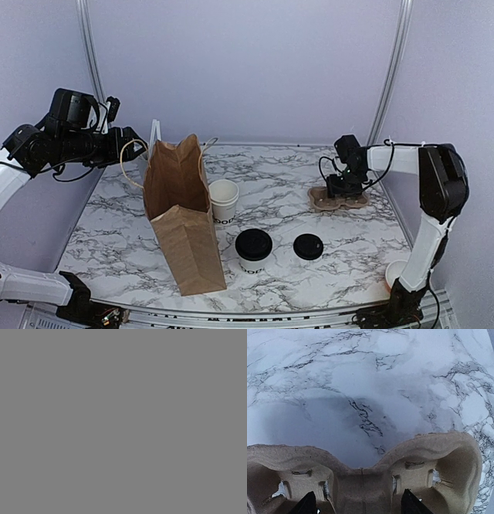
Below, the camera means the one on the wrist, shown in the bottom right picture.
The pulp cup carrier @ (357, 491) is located 2.8 cm from the end effector's fingertips.
